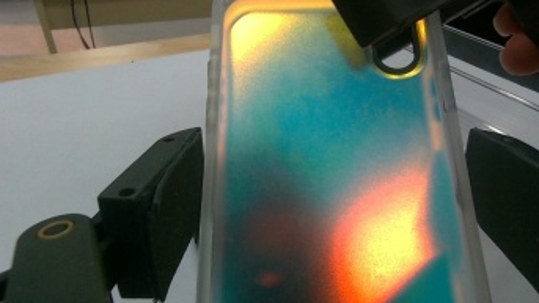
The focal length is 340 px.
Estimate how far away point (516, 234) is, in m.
0.08
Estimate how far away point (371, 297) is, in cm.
8.0
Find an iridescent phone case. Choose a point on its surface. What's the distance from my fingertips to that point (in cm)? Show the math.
Where the fingertips would meet: at (327, 167), depth ~ 11.4 cm
Iridescent phone case: at (338, 250), depth ~ 8.4 cm
Forward = object depth - fingertip depth = 8.4 - 11.4 = -3.0 cm
Right of the fingertips ~ 0.0 cm
Down from the fingertips ~ 1.8 cm
Distance = sqrt(forward**2 + right**2 + down**2) = sqrt((-3.0)**2 + 0.0**2 + 1.8**2) = 3.5 cm
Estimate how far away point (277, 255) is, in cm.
8.4
